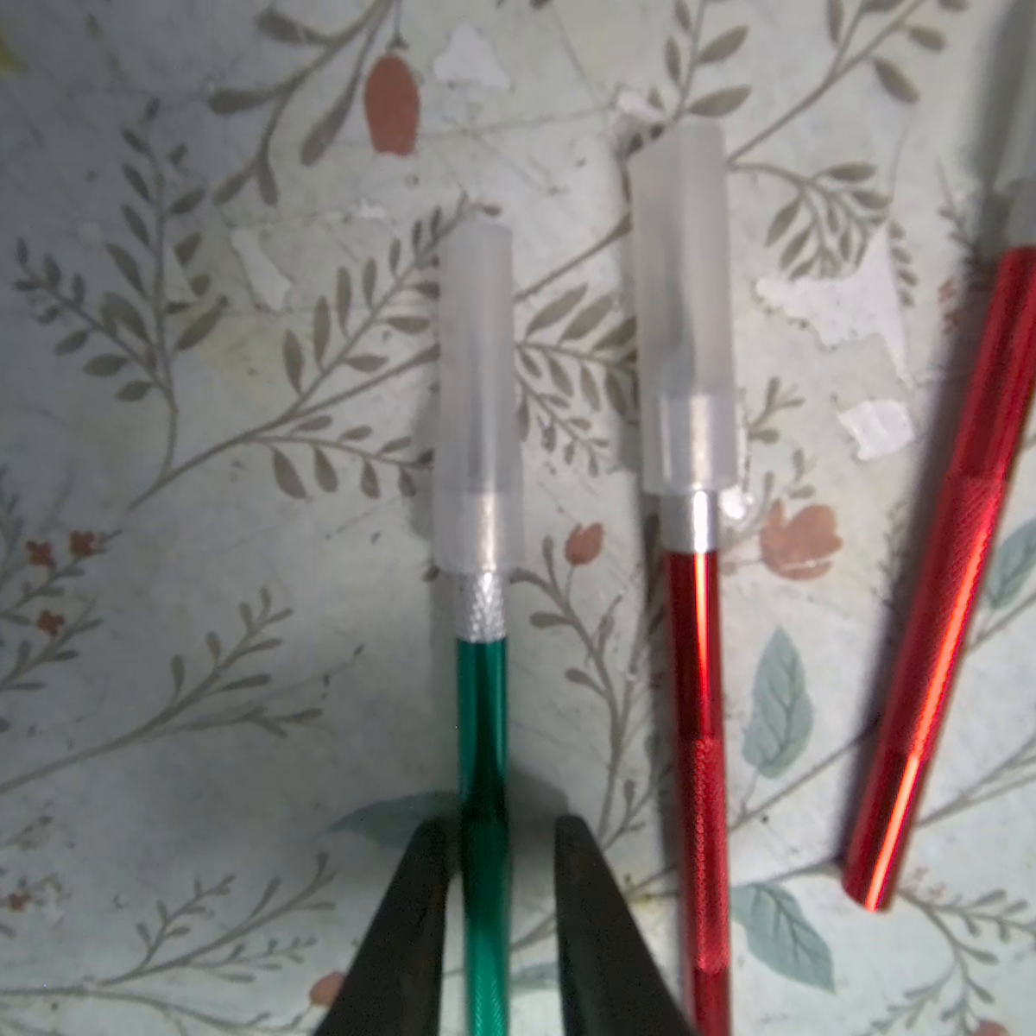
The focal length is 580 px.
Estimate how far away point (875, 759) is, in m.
0.092
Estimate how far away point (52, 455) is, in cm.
8.2
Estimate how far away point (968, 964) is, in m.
0.105
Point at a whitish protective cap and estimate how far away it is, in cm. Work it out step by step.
Location: (465, 502)
Edge pixels: (439, 395), (514, 395)
Size in the image = 514 - 439 = 75 px
True size ≈ 1.0 cm
Depth = focal length · true size / size in the image = 580 · 1.0 / 75 = 7.7 cm
